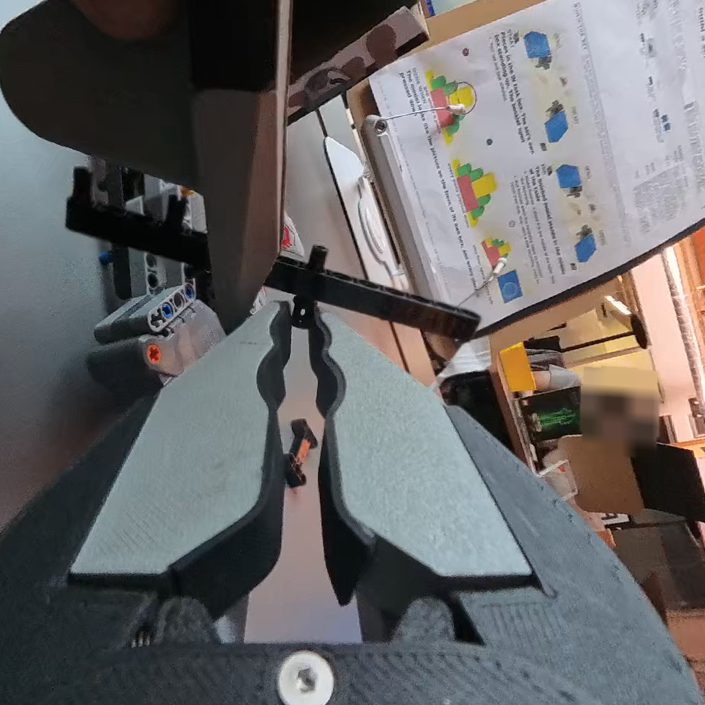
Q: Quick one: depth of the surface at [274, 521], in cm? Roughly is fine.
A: 8 cm
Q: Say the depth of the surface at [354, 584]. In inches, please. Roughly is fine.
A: 3 in
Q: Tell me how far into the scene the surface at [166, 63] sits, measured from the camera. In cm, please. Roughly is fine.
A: 9 cm
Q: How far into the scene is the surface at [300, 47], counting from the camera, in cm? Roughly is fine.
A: 33 cm
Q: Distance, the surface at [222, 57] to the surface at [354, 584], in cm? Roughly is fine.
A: 9 cm
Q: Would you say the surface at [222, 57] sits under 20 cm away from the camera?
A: yes
